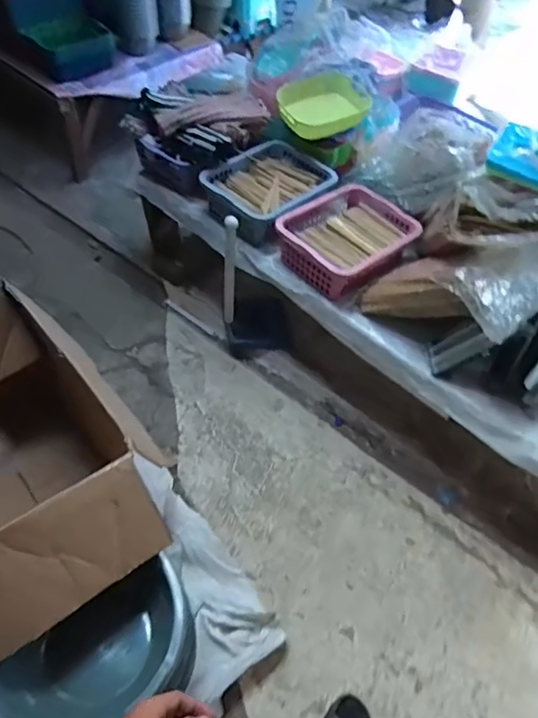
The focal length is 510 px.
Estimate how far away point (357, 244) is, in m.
1.54
